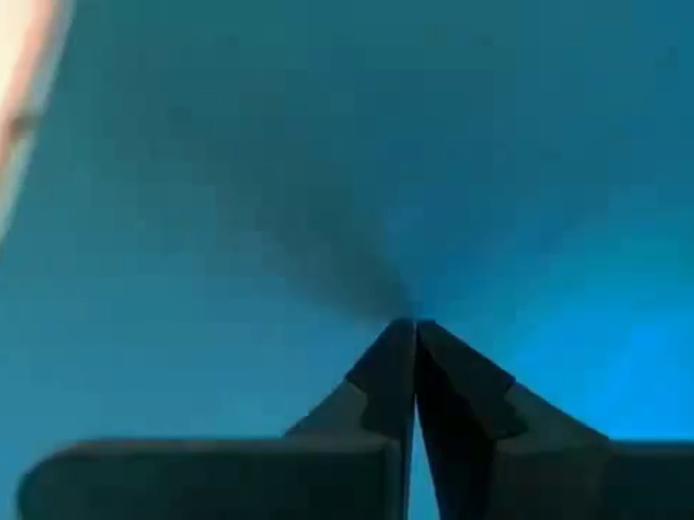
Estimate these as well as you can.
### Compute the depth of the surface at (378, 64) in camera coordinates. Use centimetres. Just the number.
8.8

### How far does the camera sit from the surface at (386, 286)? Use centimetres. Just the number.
10.3

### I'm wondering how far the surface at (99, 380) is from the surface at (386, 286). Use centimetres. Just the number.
7.2

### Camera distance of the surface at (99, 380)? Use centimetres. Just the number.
11.4

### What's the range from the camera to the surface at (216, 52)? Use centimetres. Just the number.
8.8

